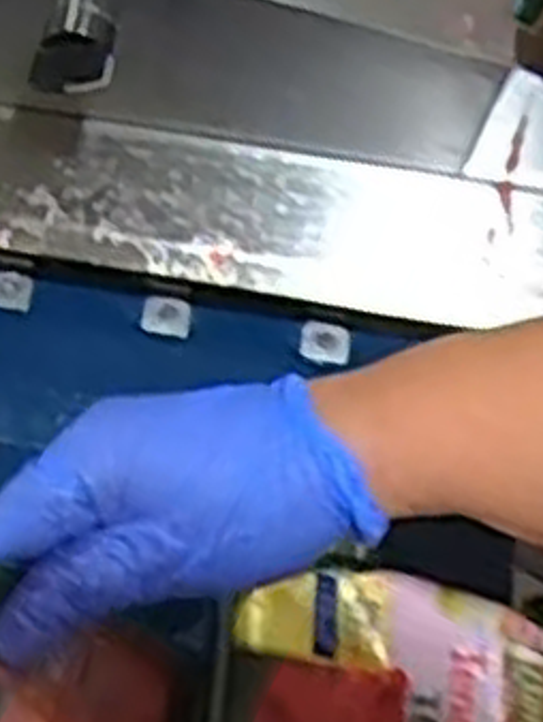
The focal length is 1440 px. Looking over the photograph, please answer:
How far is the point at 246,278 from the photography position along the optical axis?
0.547 metres

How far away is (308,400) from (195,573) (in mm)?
59

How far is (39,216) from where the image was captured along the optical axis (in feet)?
1.781

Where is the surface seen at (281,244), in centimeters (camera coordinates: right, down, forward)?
(0.4, -4.5, 55.1)

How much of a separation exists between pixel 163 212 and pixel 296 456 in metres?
0.158

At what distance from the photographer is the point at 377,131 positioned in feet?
1.802

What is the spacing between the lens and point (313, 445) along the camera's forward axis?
0.418m

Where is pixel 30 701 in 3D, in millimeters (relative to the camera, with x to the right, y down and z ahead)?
(-72, 101, 441)

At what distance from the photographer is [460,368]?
42.6cm

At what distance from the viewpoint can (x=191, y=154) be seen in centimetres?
55.6

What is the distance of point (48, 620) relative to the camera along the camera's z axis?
42.9 centimetres

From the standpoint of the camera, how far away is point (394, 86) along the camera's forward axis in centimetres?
51.8

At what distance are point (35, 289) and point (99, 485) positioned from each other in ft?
0.536

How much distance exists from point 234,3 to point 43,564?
196mm

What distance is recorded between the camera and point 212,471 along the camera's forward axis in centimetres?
42.5

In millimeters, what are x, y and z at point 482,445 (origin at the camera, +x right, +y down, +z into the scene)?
(59, 23, 413)

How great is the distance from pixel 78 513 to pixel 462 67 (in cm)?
20.8
